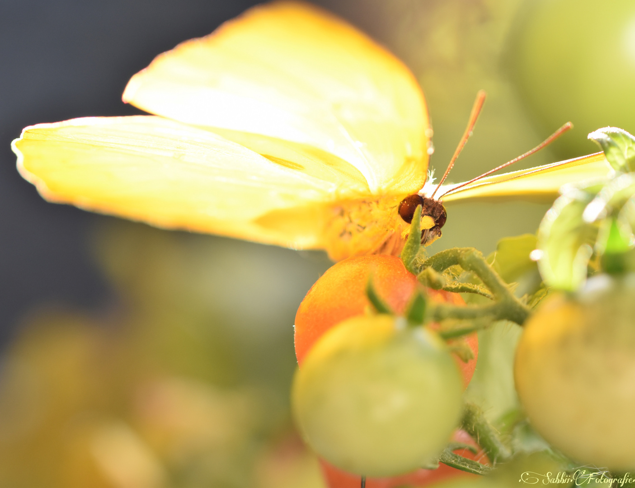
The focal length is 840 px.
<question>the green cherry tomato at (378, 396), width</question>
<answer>2.1 cm</answer>
